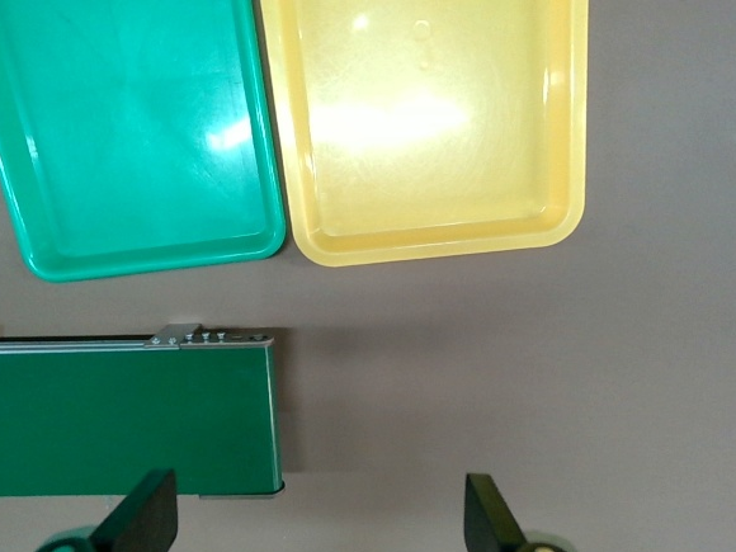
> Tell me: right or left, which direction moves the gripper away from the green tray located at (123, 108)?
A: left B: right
B
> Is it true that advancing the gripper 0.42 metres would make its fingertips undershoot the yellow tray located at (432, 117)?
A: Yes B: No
B
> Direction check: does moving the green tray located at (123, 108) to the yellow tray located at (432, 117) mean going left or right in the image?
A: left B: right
B
